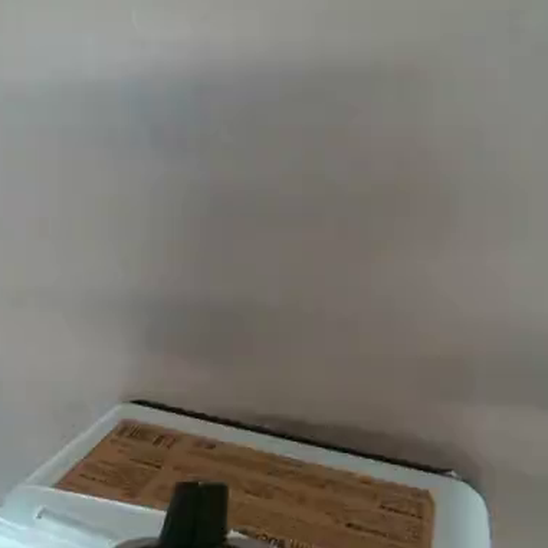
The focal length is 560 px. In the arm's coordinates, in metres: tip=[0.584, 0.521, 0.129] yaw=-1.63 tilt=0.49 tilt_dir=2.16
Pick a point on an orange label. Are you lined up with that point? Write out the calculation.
Orange label: pixel (301, 507)
Spot straight below the gripper: (318, 333)
Offset right in the picture ≈ 0.009 m (measured in the arm's xy plane; from this camera angle, the point appears left of the landing spot)
Offset up in the picture ≈ -0.055 m
Picture right, in the arm's axes = (cos(yaw), sin(yaw)) = (cos(-1.63), sin(-1.63)) = (-0.059, -0.998)
Picture up, in the arm's axes = (-sin(yaw), cos(yaw)) = (0.998, -0.059)
Move = offset right · picture right + offset up · picture up = 0.009 · (-0.059, -0.998) + (-0.055) · (0.998, -0.059) = (-0.055, -0.006) m
New position = tip + move = (0.584, 0.521) + (-0.055, -0.006) = (0.529, 0.515) m
Length of the move = √((-0.055)² + (-0.006)²) = 0.055 m
Lined up (within 0.02 m)? 0.055 ≥ 0.02, so no
